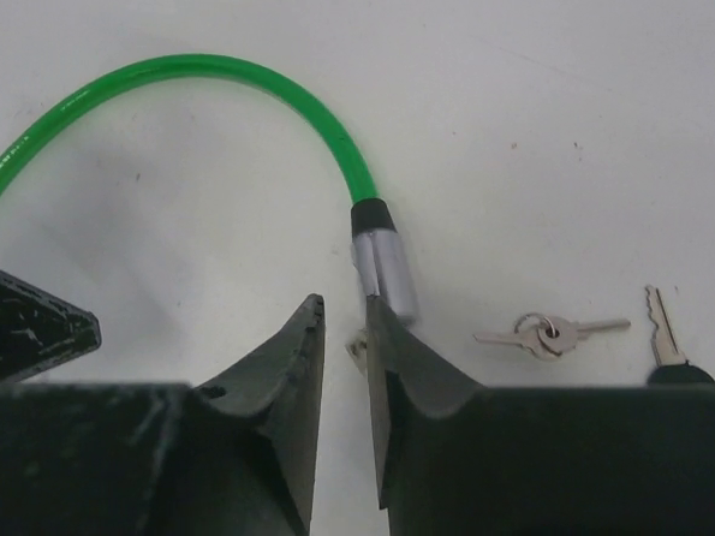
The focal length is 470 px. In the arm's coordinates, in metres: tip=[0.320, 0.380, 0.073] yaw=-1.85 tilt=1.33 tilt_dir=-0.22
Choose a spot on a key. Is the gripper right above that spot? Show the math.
Key: at (675, 370)
Spot straight below the gripper: (381, 346)
Gap right in the picture: about 0.107 m
Gap up in the picture: about -0.016 m
Picture right, in the arm's axes = (cos(yaw), sin(yaw)) = (cos(-1.85), sin(-1.85)) = (-0.276, -0.961)
Picture up, in the arm's axes = (-sin(yaw), cos(yaw)) = (0.961, -0.276)
Move = gap right * picture right + gap up * picture up = 0.107 * (-0.276, -0.961) + (-0.016) * (0.961, -0.276) = (-0.045, -0.098) m
Target = tip + move = (0.320, 0.380) + (-0.045, -0.098) = (0.275, 0.282) m
Distance to move = sqrt((-0.045)^2 + (-0.098)^2) = 0.108 m
Lined up (within 0.02 m)? 0.108 >= 0.02, so no
